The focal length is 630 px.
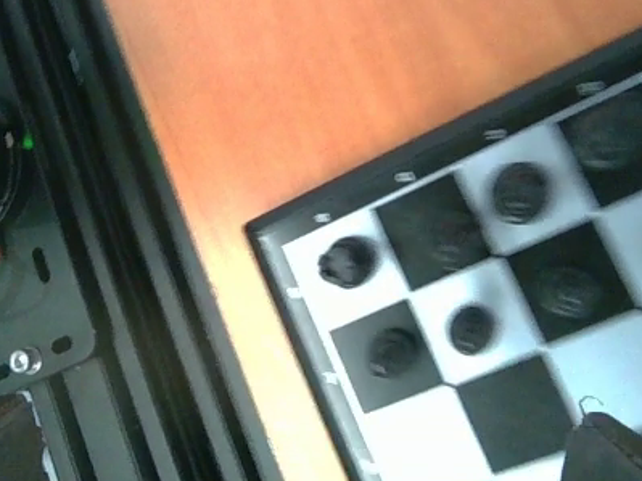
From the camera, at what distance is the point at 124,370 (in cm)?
26.1

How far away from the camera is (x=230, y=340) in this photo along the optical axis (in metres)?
0.246

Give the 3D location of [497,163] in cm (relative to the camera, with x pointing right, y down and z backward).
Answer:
(5.7, -2.5, -20.3)

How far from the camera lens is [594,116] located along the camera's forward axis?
0.195m

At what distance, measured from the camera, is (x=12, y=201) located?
0.859ft

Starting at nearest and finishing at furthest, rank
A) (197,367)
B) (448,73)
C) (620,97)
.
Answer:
(620,97)
(448,73)
(197,367)

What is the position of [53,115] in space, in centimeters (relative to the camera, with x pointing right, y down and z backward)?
(-11.8, -5.6, -27.3)

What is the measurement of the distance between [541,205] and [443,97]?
0.054m

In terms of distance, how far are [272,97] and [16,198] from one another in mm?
119

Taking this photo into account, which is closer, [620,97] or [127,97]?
[620,97]

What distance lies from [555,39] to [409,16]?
0.051 m

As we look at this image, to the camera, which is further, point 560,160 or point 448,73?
point 448,73

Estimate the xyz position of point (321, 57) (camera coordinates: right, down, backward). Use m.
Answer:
(0.000, -0.069, -0.237)

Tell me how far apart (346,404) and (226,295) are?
0.064 m

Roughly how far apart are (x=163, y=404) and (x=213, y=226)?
78 mm

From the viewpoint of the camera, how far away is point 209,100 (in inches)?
9.79

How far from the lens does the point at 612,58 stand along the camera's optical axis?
0.638ft

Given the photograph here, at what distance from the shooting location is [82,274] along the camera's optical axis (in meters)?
0.263

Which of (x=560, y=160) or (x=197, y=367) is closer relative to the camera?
(x=560, y=160)

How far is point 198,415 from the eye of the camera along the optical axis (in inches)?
10.40

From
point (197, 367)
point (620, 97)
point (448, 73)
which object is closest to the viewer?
point (620, 97)

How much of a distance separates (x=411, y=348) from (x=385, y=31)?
114mm

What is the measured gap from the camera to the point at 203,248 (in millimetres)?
249
